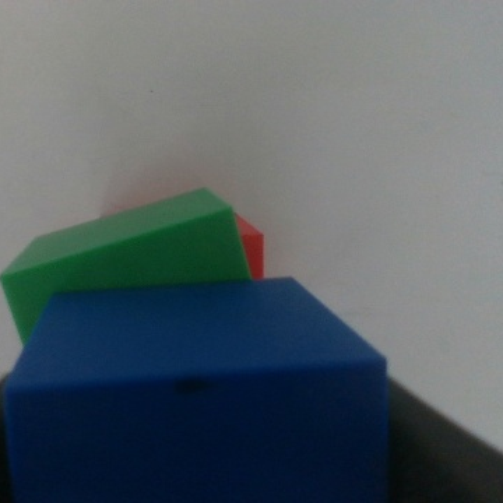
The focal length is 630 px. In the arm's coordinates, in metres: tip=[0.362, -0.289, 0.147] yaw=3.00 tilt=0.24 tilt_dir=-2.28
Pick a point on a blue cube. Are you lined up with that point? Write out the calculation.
Blue cube: pixel (194, 398)
Spot straight below the gripper: (193, 415)
Offset right in the picture ≈ -0.004 m
Offset up in the picture ≈ 0.015 m
Picture right, in the arm's axes = (cos(yaw), sin(yaw)) = (cos(3.00), sin(3.00)) = (-0.990, 0.141)
Picture up, in the arm's axes = (-sin(yaw), cos(yaw)) = (-0.141, -0.990)
Move = offset right × picture right + offset up × picture up = -0.004 × (-0.990, 0.141) + 0.015 × (-0.141, -0.990) = (0.002, -0.015) m
Target = tip + move = (0.362, -0.289) + (0.002, -0.015) = (0.364, -0.304) m
Distance to move = √(0.002² + (-0.015)²) = 0.015 m
Lined up (within 0.02 m)? 0.015 < 0.02, so yes
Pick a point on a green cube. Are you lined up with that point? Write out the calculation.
Green cube: pixel (125, 259)
Spot straight below the gripper: (193, 415)
Offset right in the picture ≈ -0.011 m
Offset up in the picture ≈ 0.028 m
Picture right, in the arm's axes = (cos(yaw), sin(yaw)) = (cos(3.00), sin(3.00)) = (-0.990, 0.141)
Picture up, in the arm's axes = (-sin(yaw), cos(yaw)) = (-0.141, -0.990)
Move = offset right × picture right + offset up × picture up = -0.011 × (-0.990, 0.141) + 0.028 × (-0.141, -0.990) = (0.007, -0.029) m
Target = tip + move = (0.362, -0.289) + (0.007, -0.029) = (0.369, -0.318) m
Distance to move = √(0.007² + (-0.029)²) = 0.030 m
Lined up (within 0.02 m)? 0.030 ≥ 0.02, so no
